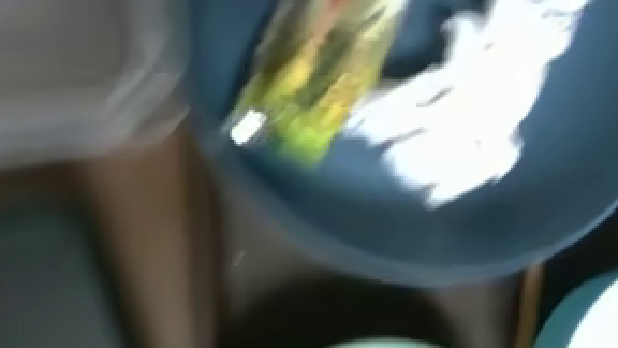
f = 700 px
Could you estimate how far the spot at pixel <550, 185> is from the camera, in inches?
The camera sees the spot at pixel <550, 185> at a depth of 11.6 inches.
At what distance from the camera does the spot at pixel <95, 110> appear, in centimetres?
The z-distance from the camera to the spot at pixel <95, 110> is 28.2 centimetres.
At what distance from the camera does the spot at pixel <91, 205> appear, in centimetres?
The spot at pixel <91, 205> appears at a camera distance of 28.3 centimetres.
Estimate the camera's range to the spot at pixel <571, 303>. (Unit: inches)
The spot at pixel <571, 303> is at a depth of 11.9 inches.
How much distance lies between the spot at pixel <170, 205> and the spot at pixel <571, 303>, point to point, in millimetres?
The spot at pixel <571, 303> lies at a distance from the spot at pixel <170, 205> of about 174 millimetres.
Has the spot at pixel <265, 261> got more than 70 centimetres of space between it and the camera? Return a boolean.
false
